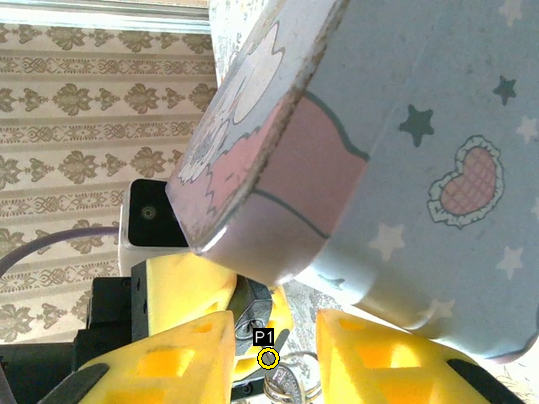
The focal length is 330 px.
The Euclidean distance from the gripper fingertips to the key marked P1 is 5 cm.
